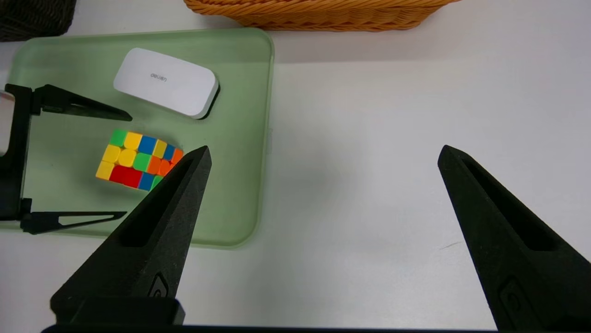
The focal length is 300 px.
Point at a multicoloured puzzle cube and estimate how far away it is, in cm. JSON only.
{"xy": [138, 160], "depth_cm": 30.6}
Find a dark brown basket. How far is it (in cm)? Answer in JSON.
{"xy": [32, 18], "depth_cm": 38.7}
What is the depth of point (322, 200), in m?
0.327
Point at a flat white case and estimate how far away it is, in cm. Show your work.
Pixel: (165, 83)
Opposite edges: (158, 105), (175, 57)
Size in pixels = sqrt((175 - 158)^2 + (105 - 57)^2) = 51 px
Real size ≈ 6.1 cm
Distance from the camera = focal length * real size / size in pixels = 300 * 6.1 / 51 = 35.9 cm
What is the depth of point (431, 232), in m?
0.303
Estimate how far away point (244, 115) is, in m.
0.361
